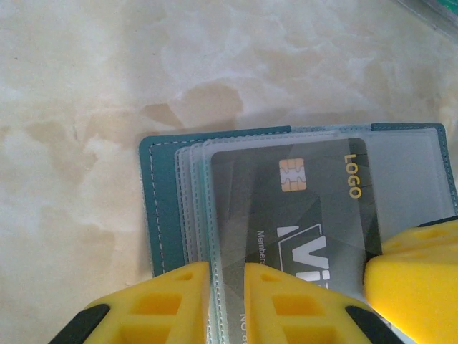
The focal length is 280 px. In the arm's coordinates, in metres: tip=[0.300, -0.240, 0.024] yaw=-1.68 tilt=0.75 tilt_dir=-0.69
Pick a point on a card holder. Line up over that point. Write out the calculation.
Card holder: pixel (161, 204)
Spot straight below the gripper: (225, 276)
Gap right in the image ≈ -0.022 m
Gap up in the image ≈ 0.024 m
Image right, in the arm's axes = (cos(yaw), sin(yaw)) = (cos(-1.68), sin(-1.68)) = (-0.109, -0.994)
Image up, in the arm's axes = (-sin(yaw), cos(yaw)) = (0.994, -0.109)
Move = gap right · image right + gap up · image up = -0.022 · (-0.109, -0.994) + 0.024 · (0.994, -0.109) = (0.026, 0.019) m
Target = tip + move = (0.300, -0.240) + (0.026, 0.019) = (0.326, -0.221) m
Distance to move = √(0.026² + 0.019²) = 0.032 m
Lined up before moving (within 0.02 m)? 0.032 ≥ 0.02, so no
